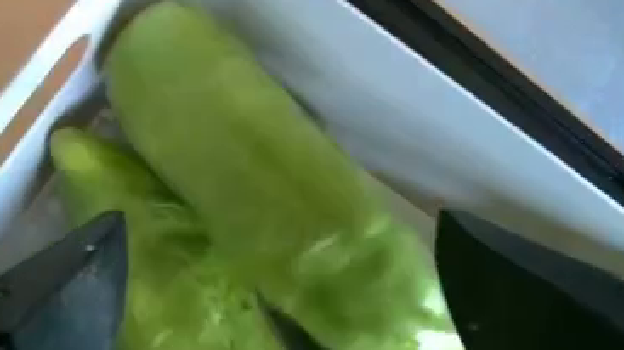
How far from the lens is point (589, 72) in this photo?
1322 millimetres

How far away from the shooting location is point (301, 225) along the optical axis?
147 millimetres

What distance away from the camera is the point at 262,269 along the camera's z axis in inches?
5.84

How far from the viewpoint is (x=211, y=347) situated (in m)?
0.147

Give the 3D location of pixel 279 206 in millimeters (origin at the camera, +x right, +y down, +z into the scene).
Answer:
(-9, 8, 148)

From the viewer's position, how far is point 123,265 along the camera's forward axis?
98 mm

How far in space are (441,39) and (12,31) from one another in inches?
6.11

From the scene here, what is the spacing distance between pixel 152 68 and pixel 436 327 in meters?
0.103

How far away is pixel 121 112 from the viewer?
15.1 centimetres

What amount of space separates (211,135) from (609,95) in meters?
1.380

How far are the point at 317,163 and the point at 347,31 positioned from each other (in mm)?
36

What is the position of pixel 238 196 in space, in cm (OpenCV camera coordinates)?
(-2.0, 0.6, 14.8)

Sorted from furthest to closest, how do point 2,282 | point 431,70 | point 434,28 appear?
point 434,28 > point 431,70 > point 2,282

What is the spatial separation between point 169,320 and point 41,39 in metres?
0.112

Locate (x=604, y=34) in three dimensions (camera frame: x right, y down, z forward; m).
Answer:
(0.655, -0.320, 1.344)

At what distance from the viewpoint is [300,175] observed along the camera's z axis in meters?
0.149

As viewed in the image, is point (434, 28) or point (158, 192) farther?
point (434, 28)

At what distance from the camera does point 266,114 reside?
0.151 meters

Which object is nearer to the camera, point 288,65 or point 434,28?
point 288,65

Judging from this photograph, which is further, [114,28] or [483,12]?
[483,12]

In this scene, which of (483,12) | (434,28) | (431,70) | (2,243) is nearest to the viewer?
(431,70)

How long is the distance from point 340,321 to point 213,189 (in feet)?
0.159

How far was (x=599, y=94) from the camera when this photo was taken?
52.19 inches
